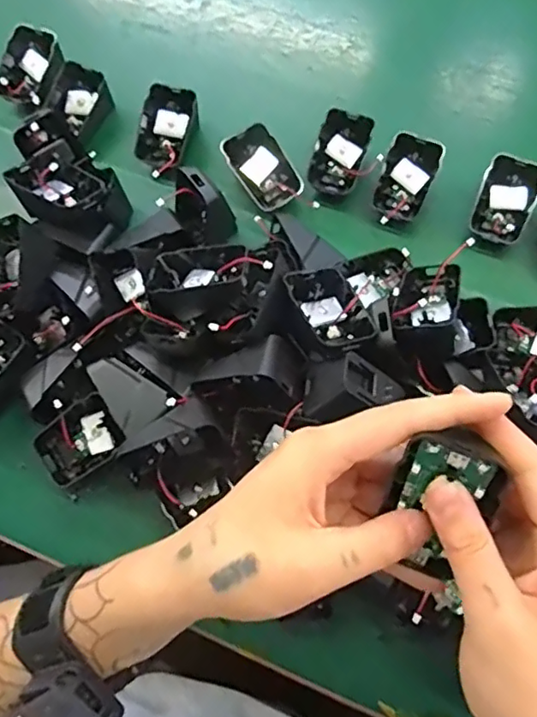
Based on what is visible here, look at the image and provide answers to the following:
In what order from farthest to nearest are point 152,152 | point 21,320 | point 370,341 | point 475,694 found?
point 152,152
point 21,320
point 370,341
point 475,694

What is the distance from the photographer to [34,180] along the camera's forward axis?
47.6cm

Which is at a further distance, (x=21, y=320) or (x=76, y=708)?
(x=21, y=320)

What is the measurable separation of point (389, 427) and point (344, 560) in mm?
55

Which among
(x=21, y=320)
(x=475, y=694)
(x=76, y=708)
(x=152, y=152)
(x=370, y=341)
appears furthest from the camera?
(x=152, y=152)

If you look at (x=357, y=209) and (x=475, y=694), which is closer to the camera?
(x=475, y=694)

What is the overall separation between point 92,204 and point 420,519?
34.1cm

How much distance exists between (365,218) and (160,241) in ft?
0.56

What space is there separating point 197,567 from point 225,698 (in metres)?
0.27

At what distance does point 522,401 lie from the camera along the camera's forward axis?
375mm

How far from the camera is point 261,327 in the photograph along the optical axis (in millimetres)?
396

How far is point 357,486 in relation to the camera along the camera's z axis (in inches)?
10.97

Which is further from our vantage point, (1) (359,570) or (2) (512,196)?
(2) (512,196)

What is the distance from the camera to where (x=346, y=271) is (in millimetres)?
443

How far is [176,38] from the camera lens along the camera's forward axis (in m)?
0.58

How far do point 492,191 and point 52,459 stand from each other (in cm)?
39.7

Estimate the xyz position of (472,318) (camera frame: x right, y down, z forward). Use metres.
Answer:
(0.147, -0.029, 0.413)

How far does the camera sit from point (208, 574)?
24.6cm

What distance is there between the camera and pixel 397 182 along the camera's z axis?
48.1 centimetres

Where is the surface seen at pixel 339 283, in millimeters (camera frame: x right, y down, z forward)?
(51, -53, 413)

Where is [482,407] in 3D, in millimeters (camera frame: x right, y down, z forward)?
(89, 20, 239)

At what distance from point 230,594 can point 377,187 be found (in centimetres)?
35.2

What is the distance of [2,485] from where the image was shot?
1.530 feet
